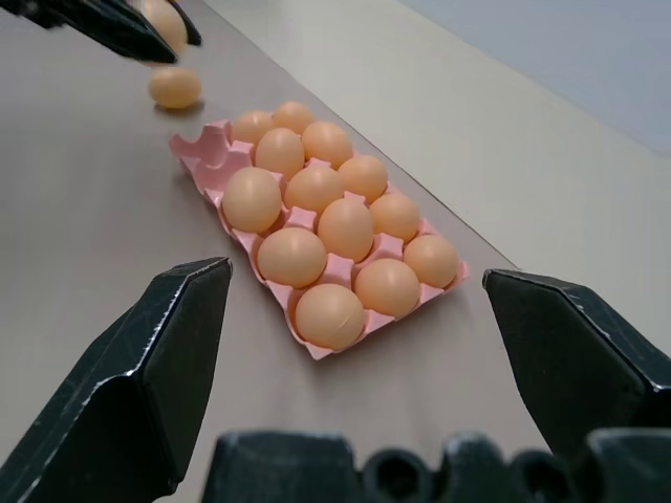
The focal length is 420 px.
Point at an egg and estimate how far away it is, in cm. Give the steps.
Position in the image: (329, 316)
Endpoints: (296, 307), (364, 324)
Size in pixels = √((364 − 296)² + (324 − 307)²) = 70 px
Physical size ≈ 4.0 cm
Depth = focal length × physical size ÷ size in pixels = 420 × 4.0 ÷ 70 = 24.0 cm
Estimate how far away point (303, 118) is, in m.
0.36
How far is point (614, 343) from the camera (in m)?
0.06
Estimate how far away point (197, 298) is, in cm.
7.6
